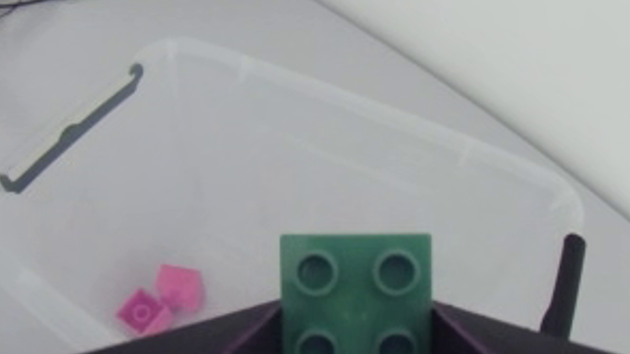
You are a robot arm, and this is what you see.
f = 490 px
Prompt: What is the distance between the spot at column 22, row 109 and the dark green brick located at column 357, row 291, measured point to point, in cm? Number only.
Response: 58.3

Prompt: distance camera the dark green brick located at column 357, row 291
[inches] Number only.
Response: 3.8

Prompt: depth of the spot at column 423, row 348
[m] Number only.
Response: 0.093

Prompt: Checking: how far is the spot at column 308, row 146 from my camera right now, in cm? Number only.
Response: 29.4

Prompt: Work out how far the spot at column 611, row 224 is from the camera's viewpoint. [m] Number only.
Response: 0.439

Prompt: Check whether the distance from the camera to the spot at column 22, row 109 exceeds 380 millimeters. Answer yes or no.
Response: Yes

